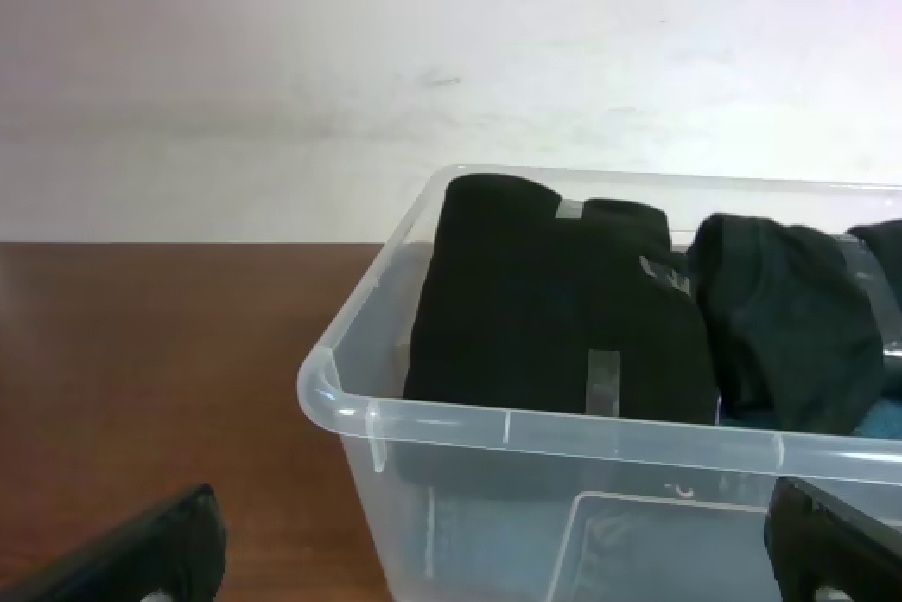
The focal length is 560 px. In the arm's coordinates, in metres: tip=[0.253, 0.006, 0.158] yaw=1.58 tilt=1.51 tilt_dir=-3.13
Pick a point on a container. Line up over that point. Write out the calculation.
Container: at (579, 518)
Spot straight below the gripper: below the picture
Gap right in the picture ≈ 0.032 m
Gap up in the picture ≈ 0.078 m
Picture right, in the arm's axes = (cos(yaw), sin(yaw)) = (cos(1.58), sin(1.58)) = (-0.009, 1.000)
Picture up, in the arm's axes = (-sin(yaw), cos(yaw)) = (-1.000, -0.009)
Move = gap right * picture right + gap up * picture up = 0.032 * (-0.009, 1.000) + 0.078 * (-1.000, -0.009) = (-0.078, 0.031) m
Target = tip + move = (0.253, 0.006) + (-0.078, 0.031) = (0.175, 0.037) m
Distance to move = sqrt((-0.078)^2 + 0.031^2) = 0.084 m
Lined up to begin with (within 0.02 m)? 0.084 >= 0.02, so no
